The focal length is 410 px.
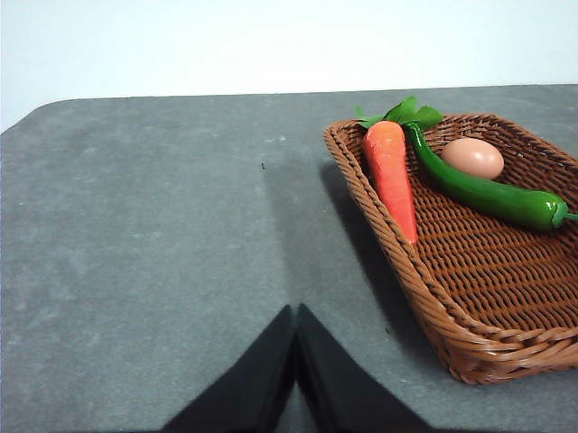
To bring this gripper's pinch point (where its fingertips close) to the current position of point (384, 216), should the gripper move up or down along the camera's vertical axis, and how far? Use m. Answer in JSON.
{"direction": "up", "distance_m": 0.030}

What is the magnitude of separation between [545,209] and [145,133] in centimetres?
48.7

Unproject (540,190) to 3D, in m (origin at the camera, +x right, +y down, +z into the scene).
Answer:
(0.198, -0.021, 0.335)

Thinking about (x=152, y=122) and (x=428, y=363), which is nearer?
(x=428, y=363)

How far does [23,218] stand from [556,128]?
2.185ft

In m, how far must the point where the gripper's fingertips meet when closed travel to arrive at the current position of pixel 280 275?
0.200

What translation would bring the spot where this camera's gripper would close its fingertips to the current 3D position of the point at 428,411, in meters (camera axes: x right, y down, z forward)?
(0.072, 0.078, 0.104)

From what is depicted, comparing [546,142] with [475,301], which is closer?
[475,301]

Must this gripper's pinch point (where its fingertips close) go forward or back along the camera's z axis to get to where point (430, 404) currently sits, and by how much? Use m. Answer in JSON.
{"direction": "forward", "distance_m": 0.107}

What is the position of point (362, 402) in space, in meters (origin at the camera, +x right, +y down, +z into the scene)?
(0.012, 0.033, 0.072)

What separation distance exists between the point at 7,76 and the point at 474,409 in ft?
2.596

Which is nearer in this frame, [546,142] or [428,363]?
[428,363]

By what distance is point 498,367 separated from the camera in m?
0.194

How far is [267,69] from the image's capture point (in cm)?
71.0

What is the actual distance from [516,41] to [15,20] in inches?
32.49

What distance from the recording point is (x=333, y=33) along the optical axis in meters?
0.690

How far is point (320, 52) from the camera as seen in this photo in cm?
70.3

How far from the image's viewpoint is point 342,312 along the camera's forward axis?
11.34 inches

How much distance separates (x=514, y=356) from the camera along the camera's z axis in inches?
7.17

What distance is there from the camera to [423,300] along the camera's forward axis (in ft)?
0.695

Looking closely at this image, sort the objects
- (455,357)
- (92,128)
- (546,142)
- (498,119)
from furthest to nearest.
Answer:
(92,128)
(498,119)
(546,142)
(455,357)

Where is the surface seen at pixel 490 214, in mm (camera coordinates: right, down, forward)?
(170, -2, 360)

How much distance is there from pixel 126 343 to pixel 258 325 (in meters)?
0.085

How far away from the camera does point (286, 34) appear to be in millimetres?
681

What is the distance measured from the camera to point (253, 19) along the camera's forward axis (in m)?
0.663

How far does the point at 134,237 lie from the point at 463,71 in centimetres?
65.7

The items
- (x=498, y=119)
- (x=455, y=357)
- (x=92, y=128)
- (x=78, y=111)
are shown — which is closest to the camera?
(x=455, y=357)
